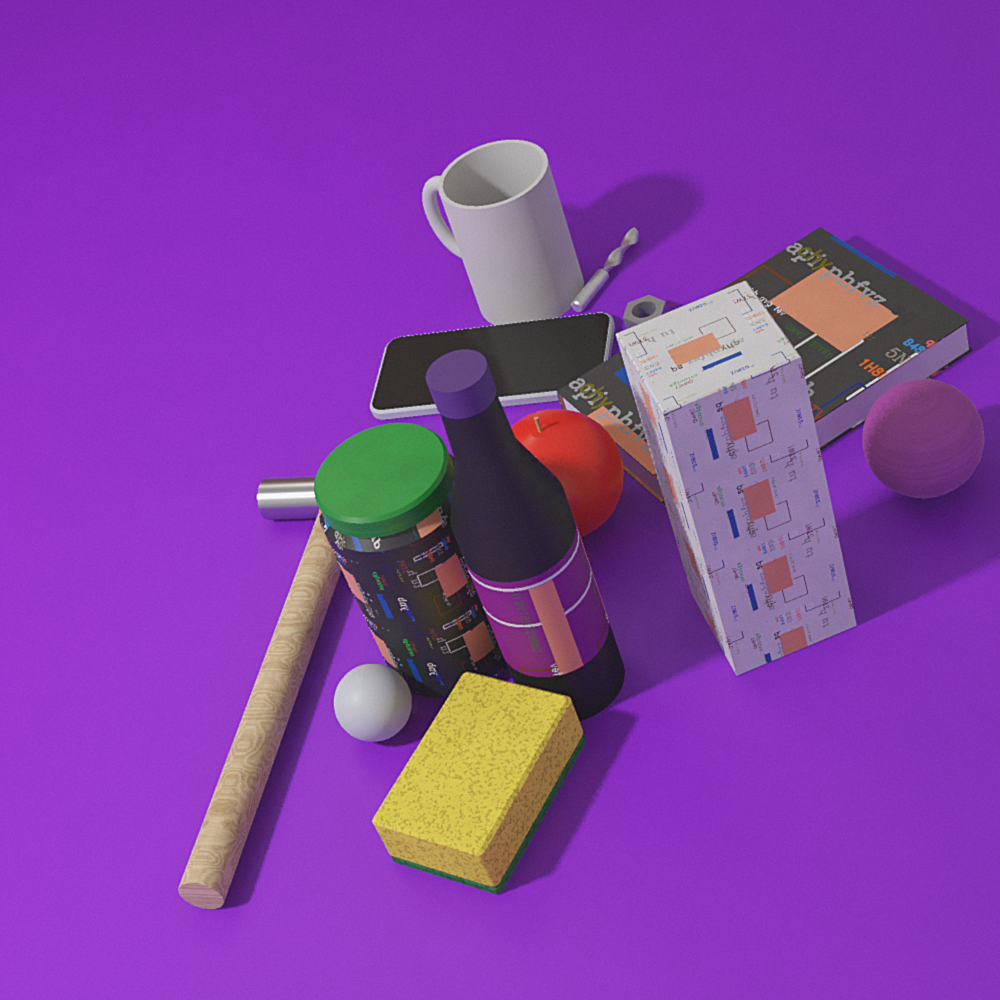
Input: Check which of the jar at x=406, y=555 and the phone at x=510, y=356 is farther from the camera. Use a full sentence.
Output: Of the jar at x=406, y=555 and the phone at x=510, y=356, the one with the larger depth is the phone.
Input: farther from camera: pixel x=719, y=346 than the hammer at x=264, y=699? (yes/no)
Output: no
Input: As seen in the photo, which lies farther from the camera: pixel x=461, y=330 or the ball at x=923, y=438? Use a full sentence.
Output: In this photo, of pixel x=461, y=330 and the ball at x=923, y=438, the more distant one is pixel x=461, y=330.
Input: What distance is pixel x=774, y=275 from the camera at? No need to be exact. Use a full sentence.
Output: The estimated depth of pixel x=774, y=275 from the camera is 121 cm.
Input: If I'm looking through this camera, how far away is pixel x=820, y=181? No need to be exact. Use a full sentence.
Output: From the look of it, pixel x=820, y=181 is 131 cm from the camera.
